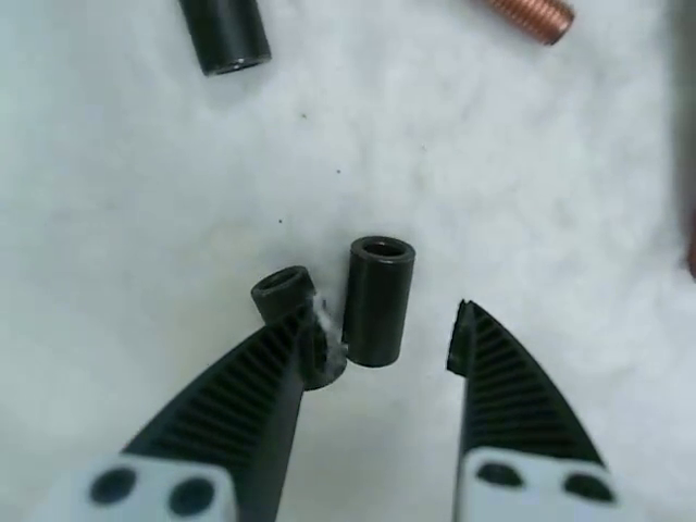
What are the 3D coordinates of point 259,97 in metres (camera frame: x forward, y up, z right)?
(0.155, 0.052, -0.031)

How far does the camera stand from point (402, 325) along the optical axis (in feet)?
0.530

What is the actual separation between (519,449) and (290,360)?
0.054 m

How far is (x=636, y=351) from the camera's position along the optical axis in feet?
0.555

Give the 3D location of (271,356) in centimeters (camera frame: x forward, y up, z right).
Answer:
(11.4, -2.2, -2.0)

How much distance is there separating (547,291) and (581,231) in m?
0.023

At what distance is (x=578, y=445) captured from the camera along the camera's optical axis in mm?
84

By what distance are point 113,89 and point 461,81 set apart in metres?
0.110

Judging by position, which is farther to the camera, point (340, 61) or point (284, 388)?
point (340, 61)

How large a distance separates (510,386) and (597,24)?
105 mm

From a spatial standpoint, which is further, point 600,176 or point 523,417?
point 600,176

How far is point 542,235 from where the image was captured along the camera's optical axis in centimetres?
15.8

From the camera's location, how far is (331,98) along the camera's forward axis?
153mm

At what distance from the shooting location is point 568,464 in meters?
0.079

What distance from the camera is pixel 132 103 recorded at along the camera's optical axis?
0.158 meters

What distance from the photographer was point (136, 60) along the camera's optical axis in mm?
154

